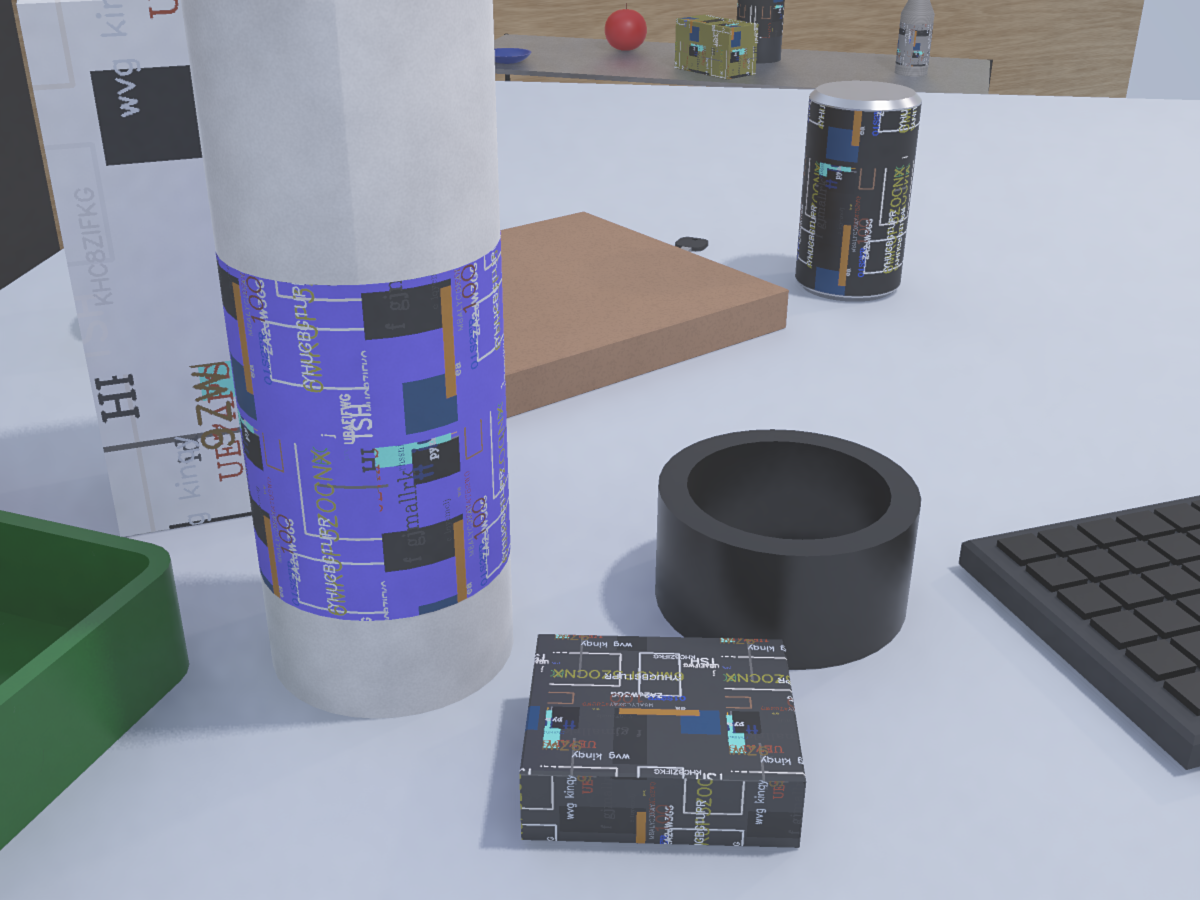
distance from the key located at [692, 244] to point [801, 451] is roughly 39.0 cm
Along the optical axis, the key located at [692, 244] is offset behind the box located at [661, 742] by 49.5 cm.
The Euclidean distance from the can located at [856, 189] to point [180, 367] measures 41.7 cm.
The image puts point [647, 676] at a depth of 41.2 cm.
Depth-wise, of the can located at [856, 189] and point [529, 743], the nearer is point [529, 743].
